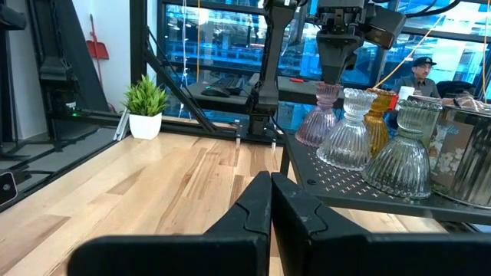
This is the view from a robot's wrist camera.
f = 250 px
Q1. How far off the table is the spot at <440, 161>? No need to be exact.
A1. About 17 centimeters

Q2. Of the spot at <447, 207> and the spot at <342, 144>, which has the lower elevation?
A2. The spot at <447, 207>

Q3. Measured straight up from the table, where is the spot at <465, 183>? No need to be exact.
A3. About 16 centimeters

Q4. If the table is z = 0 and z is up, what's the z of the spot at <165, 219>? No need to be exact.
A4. About 0 centimeters

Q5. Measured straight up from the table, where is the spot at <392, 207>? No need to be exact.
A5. About 14 centimeters

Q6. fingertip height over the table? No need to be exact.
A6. About 20 centimeters

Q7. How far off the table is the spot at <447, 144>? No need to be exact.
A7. About 19 centimeters

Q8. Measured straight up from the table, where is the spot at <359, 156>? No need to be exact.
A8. About 15 centimeters

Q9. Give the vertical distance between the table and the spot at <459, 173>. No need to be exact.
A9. About 17 centimeters

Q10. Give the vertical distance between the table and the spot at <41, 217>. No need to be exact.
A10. About 0 centimeters

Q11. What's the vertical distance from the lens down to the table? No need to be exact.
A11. About 25 centimeters

